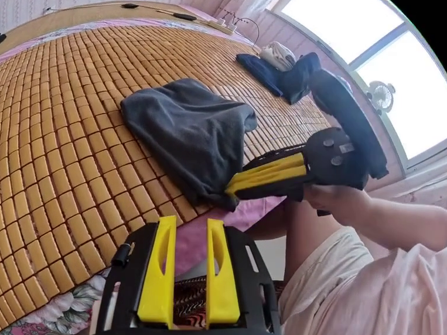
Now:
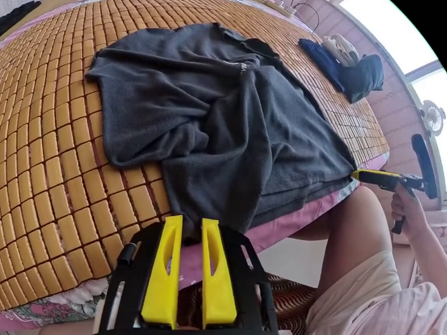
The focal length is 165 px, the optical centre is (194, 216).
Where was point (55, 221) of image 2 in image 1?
[25, 247]
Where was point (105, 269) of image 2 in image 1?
[69, 284]
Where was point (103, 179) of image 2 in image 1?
[61, 207]
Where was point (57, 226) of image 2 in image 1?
[27, 252]
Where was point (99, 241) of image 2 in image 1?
[62, 260]
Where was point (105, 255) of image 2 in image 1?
[68, 272]
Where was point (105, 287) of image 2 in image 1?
[71, 302]
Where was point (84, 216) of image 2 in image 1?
[48, 240]
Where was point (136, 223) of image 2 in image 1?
[91, 241]
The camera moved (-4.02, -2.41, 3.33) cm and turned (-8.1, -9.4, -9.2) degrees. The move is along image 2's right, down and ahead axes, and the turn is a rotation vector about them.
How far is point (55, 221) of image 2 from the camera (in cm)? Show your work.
Match in image 1: (25, 247)
Lens distortion: too large to triangulate
Depth ≈ 16.5 cm
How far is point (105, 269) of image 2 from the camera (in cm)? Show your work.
Match in image 1: (69, 284)
Lens distortion: too large to triangulate
Depth ≈ 17.4 cm
